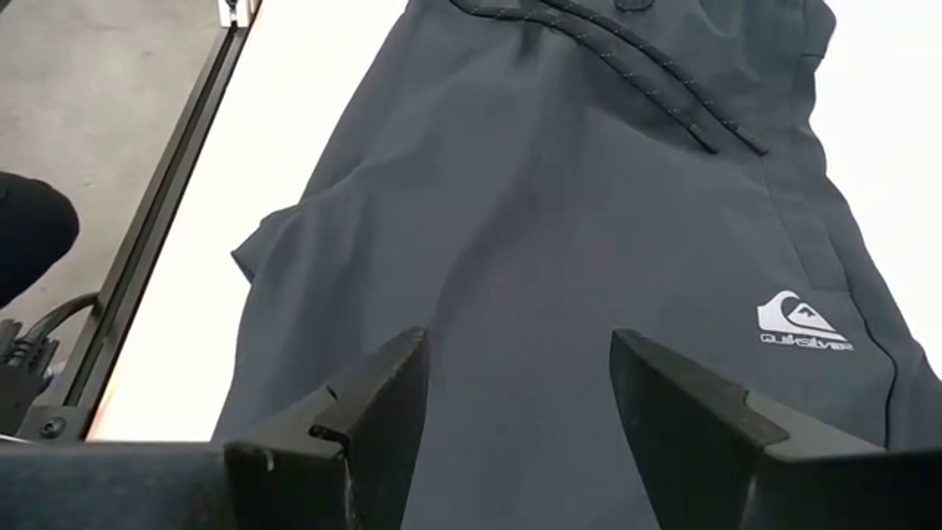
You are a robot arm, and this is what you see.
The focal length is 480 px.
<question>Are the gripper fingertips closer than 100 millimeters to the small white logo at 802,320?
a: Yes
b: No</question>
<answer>b</answer>
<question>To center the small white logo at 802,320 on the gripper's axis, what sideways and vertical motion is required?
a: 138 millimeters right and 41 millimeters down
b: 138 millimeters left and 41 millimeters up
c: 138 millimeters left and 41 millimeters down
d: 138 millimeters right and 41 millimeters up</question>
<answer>a</answer>
